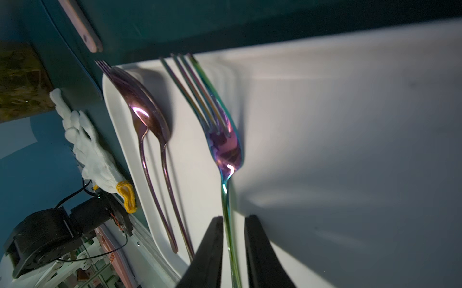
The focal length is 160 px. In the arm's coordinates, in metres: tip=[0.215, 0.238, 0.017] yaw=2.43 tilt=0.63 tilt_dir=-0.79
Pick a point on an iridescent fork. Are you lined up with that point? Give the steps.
Iridescent fork: at (214, 117)
Where the gripper would land if it went straight down: (247, 219)
Error right in the image ~ -0.017 m
Error up in the image ~ 0.062 m
Image right, in the arm's axes = (cos(yaw), sin(yaw)) = (cos(2.43), sin(2.43)) = (-0.757, 0.653)
Image up, in the arm's axes = (-sin(yaw), cos(yaw)) = (-0.653, -0.757)
Move = error right * image right + error up * image up = -0.017 * (-0.757, 0.653) + 0.062 * (-0.653, -0.757) = (-0.028, -0.058) m
New position = tip + move = (0.215, 0.238) + (-0.028, -0.058) = (0.187, 0.180) m
Distance to move = sqrt((-0.028)**2 + (-0.058)**2) = 0.064 m
Lined up (within 0.02 m)? 0.064 >= 0.02, so no
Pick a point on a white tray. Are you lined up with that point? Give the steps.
White tray: at (331, 102)
Where the gripper would land if it went straight down: (247, 219)
Error right in the image ~ 0.030 m
Error up in the image ~ 0.073 m
Image right, in the arm's axes = (cos(yaw), sin(yaw)) = (cos(2.43), sin(2.43)) = (-0.757, 0.653)
Image up, in the arm's axes = (-sin(yaw), cos(yaw)) = (-0.653, -0.757)
Move = error right * image right + error up * image up = 0.030 * (-0.757, 0.653) + 0.073 * (-0.653, -0.757) = (-0.070, -0.036) m
New position = tip + move = (0.215, 0.238) + (-0.070, -0.036) = (0.145, 0.202) m
Distance to move = sqrt((-0.070)**2 + (-0.036)**2) = 0.079 m
Lined up (within 0.02 m)? 0.079 >= 0.02, so no
